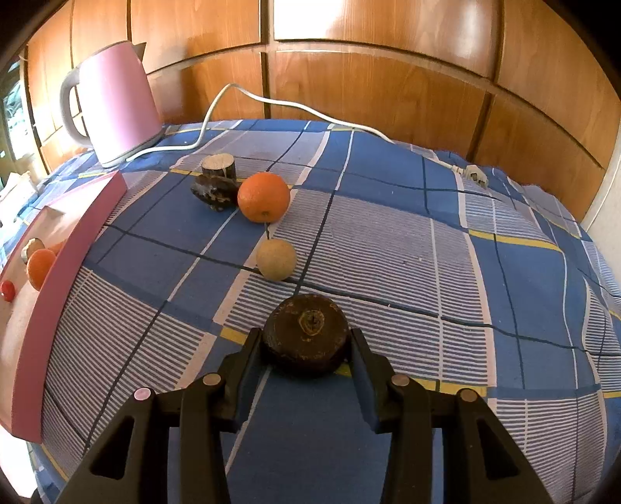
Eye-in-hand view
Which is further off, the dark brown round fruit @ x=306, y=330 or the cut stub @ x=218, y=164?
the cut stub
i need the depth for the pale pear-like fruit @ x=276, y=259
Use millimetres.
141 millimeters
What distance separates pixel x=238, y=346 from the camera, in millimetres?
121 millimeters
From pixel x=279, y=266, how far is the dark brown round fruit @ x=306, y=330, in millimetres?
49 millimeters
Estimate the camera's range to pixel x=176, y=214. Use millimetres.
193 millimeters
